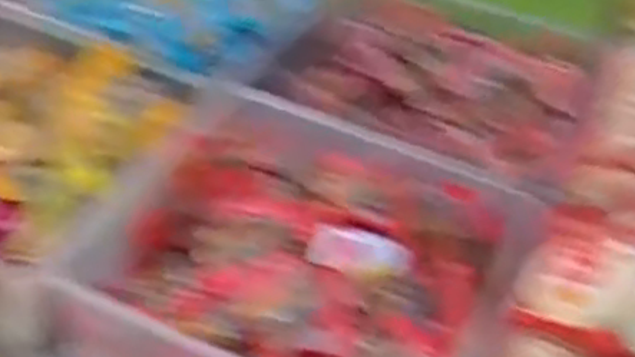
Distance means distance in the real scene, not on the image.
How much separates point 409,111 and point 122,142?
0.293m

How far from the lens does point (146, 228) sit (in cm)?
77.2

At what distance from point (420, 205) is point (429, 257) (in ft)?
0.261

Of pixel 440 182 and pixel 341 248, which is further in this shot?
pixel 440 182

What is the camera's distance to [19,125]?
851 millimetres

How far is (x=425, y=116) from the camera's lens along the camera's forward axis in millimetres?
933

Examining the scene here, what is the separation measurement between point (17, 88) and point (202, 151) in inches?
8.58

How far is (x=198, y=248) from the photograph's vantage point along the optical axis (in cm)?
75.7

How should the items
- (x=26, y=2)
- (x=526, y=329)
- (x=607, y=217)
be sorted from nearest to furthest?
(x=526, y=329)
(x=607, y=217)
(x=26, y=2)

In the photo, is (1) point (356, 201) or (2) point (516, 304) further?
(1) point (356, 201)

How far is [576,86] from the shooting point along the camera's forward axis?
90.6cm

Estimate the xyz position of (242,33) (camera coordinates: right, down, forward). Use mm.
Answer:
(-77, -146, 980)

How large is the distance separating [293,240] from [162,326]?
5.23 inches

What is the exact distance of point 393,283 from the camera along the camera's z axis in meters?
0.715

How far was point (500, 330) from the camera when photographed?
67.9 cm

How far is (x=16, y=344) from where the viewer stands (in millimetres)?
711

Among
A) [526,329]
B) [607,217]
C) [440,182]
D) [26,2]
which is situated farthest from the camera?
[26,2]

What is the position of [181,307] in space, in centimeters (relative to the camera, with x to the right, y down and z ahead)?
(-10.2, 9.7, 70.1)

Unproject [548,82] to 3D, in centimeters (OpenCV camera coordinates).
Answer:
(21.7, -8.9, 92.2)

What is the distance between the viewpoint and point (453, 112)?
96.7cm

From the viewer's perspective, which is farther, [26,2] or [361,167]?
[26,2]

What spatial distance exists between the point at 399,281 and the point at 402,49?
0.341 m

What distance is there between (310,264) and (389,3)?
1.339 feet
